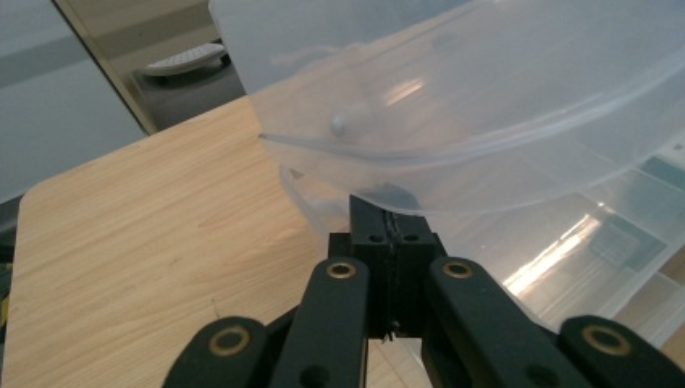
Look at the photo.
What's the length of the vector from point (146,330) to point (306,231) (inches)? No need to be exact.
6

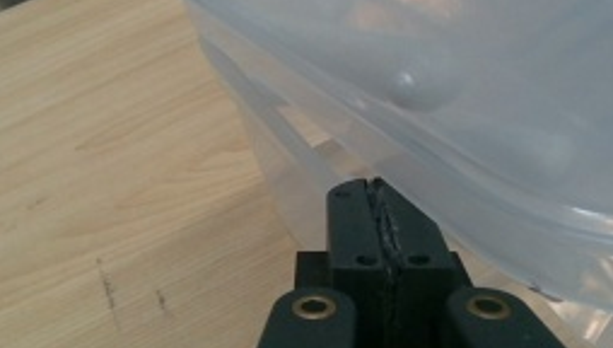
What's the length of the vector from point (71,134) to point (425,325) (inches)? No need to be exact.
11

